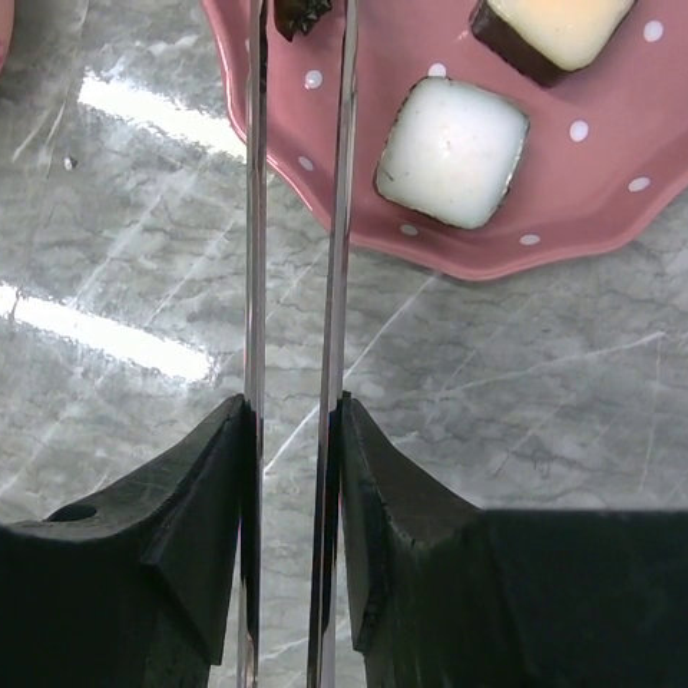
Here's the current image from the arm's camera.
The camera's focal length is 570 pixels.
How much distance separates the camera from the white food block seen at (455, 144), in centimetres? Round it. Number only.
18
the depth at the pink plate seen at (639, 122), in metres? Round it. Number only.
0.20
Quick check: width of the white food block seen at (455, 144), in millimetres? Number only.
41
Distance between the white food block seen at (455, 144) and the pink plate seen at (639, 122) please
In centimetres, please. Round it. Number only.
8
